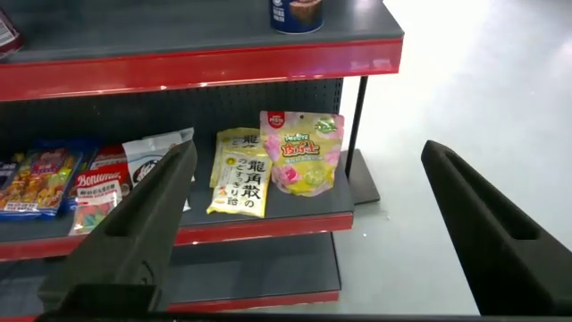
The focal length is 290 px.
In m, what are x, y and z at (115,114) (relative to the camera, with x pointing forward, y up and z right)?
(0.771, 0.127, -0.452)

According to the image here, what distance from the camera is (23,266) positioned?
102.6 centimetres

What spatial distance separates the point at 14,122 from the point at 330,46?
871 millimetres

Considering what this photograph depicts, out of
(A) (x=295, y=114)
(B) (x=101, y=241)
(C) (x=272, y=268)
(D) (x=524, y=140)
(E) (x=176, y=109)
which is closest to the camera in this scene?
(B) (x=101, y=241)

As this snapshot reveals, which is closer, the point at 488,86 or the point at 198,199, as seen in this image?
the point at 198,199

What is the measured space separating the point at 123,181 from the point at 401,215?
1055 mm

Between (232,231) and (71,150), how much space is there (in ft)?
1.608

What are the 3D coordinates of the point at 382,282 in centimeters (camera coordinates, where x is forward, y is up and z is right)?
(109.1, -44.0, 35.0)

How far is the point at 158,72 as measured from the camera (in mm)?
335

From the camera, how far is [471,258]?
94mm

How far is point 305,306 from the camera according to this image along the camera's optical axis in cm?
101.5

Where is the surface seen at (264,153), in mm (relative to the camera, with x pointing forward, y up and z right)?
(763, 25, -59)

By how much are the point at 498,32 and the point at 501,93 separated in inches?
26.17

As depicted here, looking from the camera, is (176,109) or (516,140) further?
(516,140)

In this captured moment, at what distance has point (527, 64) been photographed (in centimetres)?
186.6

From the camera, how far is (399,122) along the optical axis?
5.195 ft

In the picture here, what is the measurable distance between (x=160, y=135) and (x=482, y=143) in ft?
4.944

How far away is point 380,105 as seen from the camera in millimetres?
1660

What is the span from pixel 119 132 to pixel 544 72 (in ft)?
7.690

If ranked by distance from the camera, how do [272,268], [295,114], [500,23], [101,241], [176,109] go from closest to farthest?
1. [101,241]
2. [295,114]
3. [176,109]
4. [272,268]
5. [500,23]

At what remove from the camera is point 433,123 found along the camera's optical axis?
1572mm

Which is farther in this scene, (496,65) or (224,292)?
(496,65)

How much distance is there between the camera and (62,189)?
2.284ft
